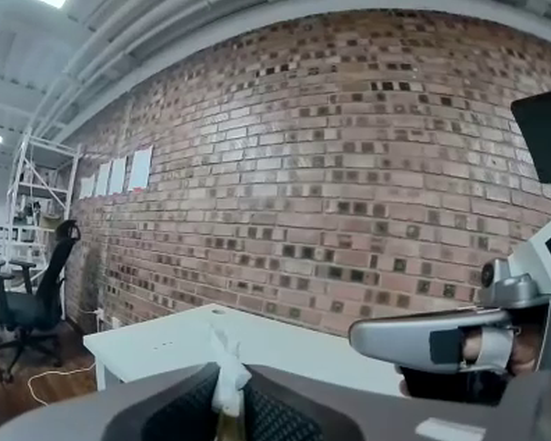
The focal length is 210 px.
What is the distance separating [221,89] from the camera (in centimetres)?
111.4

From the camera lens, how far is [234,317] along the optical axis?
28.91 inches

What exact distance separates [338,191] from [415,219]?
0.291 meters

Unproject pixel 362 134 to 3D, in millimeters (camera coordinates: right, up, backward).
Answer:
(348, 343, -833)

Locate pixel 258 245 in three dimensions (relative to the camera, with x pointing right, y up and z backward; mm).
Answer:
(-71, -104, -878)

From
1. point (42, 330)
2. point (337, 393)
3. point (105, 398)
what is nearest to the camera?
point (105, 398)

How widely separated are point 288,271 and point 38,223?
244.8 centimetres

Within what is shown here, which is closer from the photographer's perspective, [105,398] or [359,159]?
[105,398]

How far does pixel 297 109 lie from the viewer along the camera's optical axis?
37.08 inches

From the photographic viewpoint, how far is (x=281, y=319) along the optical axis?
785 mm

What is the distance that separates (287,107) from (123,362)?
1112 mm

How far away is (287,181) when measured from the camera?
0.893m

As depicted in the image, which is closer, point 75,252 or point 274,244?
point 274,244

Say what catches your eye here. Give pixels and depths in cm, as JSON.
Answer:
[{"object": "tissue", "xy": [227, 423], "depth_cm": 6.7}]

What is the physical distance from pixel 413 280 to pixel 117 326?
1717mm

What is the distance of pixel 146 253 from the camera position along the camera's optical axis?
107.9cm

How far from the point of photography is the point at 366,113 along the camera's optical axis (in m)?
0.841

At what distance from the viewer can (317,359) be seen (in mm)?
496
